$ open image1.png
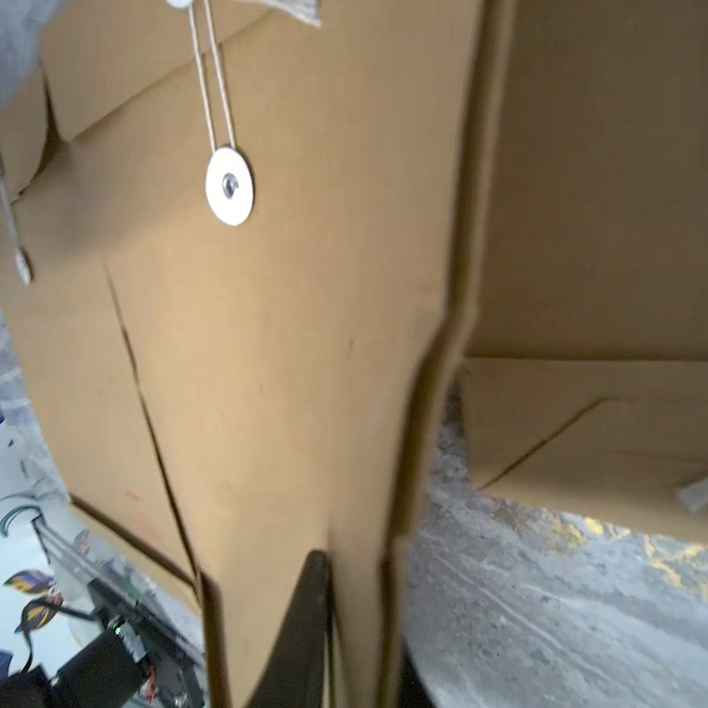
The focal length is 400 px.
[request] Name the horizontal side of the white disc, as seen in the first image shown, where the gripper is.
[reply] Right
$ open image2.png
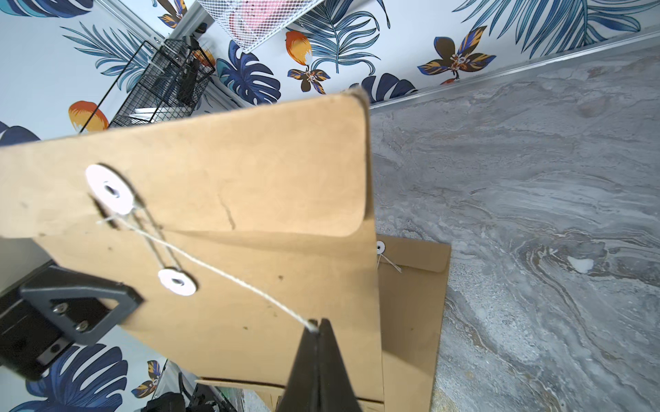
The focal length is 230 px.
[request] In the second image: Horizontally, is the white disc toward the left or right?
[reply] Left
